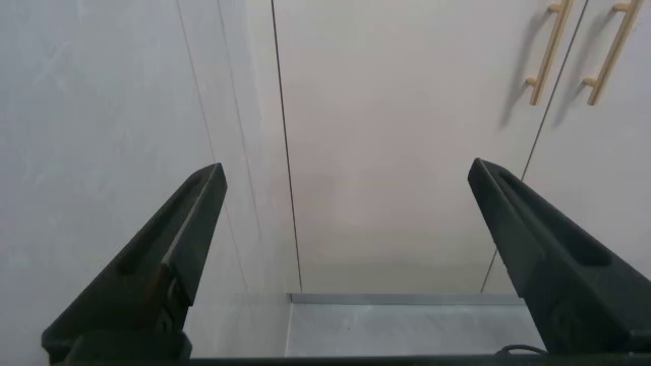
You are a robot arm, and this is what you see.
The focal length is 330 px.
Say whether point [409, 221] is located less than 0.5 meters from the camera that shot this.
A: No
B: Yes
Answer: A: No
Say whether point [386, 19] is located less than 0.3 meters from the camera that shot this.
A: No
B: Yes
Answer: A: No
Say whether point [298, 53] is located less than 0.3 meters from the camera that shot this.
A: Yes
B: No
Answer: B: No
